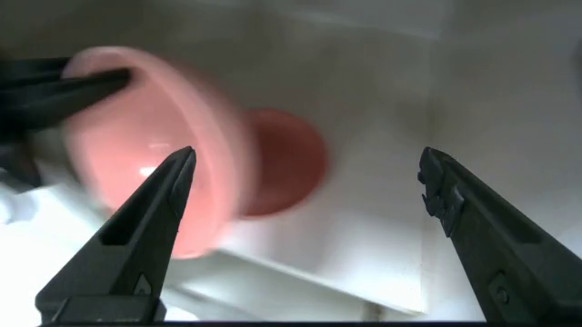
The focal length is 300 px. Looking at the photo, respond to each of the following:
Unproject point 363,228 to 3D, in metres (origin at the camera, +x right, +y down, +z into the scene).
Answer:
(0.073, 0.065, 0.291)

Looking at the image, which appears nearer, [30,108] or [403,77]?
[30,108]

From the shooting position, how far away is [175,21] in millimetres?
534

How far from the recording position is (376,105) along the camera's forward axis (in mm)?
393

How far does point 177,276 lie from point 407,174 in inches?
17.35

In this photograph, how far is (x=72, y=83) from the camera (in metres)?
0.176

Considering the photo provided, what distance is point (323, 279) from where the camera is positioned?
0.268m

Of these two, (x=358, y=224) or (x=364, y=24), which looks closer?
(x=358, y=224)

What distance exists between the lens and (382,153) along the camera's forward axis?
344 millimetres

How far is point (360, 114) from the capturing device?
38.5 cm

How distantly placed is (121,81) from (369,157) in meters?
0.256

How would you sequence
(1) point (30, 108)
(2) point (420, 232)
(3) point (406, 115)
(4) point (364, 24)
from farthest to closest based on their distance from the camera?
(4) point (364, 24) > (3) point (406, 115) > (2) point (420, 232) > (1) point (30, 108)

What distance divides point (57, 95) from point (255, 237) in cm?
19.3

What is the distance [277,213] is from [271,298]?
28.7cm

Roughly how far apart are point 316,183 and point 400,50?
289mm

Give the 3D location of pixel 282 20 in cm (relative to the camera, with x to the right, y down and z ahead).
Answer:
(-1.2, -25.2, 51.8)

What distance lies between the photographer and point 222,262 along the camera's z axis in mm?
546

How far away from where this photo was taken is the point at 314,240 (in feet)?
0.940

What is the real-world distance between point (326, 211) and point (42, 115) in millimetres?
239

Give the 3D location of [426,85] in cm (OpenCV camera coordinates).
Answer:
(19.3, -10.8, 41.2)

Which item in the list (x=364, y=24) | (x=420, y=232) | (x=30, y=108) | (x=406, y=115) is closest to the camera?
(x=30, y=108)

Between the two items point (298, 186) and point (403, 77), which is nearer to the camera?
point (298, 186)

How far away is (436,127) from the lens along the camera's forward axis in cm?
36.7
